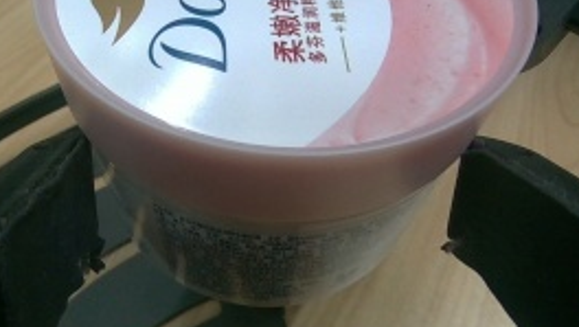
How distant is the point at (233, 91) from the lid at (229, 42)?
A straight line from the lid at (229, 42) to the point at (233, 91) would be 1.0 cm long.
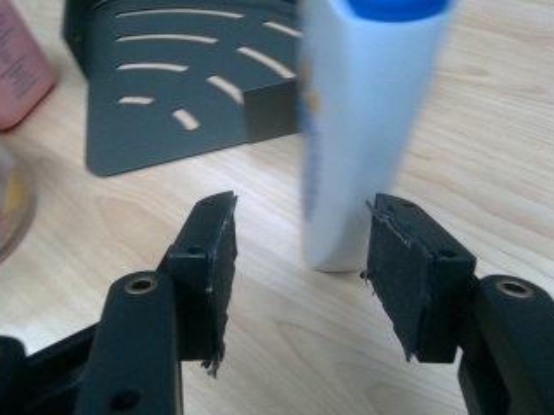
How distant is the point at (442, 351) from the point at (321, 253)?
A straight line from the point at (321, 253) to the point at (442, 351) would be 8.9 cm long.
